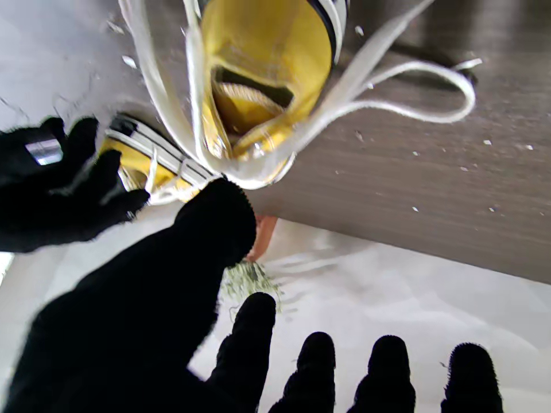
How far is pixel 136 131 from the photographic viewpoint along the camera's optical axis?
374 mm

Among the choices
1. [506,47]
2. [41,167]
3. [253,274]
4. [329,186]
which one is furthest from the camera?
[253,274]

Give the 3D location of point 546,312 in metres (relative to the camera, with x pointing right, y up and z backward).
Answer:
(0.412, -0.160, -0.435)

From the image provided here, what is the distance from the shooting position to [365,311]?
20.79 inches

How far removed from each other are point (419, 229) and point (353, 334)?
0.22m

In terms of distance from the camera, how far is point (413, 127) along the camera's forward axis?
0.22m

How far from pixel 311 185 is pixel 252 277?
29.1 centimetres

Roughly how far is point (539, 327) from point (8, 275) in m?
1.14

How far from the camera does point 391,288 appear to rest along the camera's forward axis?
1.724 feet

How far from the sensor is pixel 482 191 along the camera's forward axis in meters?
0.27

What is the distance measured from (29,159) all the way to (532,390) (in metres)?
0.63

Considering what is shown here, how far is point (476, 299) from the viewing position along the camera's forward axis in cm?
47.5

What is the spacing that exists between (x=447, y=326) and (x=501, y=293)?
9.9cm

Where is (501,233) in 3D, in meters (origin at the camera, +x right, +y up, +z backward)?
(0.256, -0.030, -0.335)

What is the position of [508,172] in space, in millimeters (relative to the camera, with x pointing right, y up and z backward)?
(176, 26, -224)

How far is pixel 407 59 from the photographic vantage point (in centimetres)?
16.5

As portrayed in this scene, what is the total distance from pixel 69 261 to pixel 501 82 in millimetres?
943

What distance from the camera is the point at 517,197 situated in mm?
252

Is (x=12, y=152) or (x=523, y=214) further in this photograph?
(x=523, y=214)

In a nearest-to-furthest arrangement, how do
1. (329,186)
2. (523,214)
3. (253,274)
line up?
(523,214) → (329,186) → (253,274)

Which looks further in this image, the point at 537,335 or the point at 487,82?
the point at 537,335

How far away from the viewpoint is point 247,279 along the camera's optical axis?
0.63m

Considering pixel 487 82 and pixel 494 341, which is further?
pixel 494 341
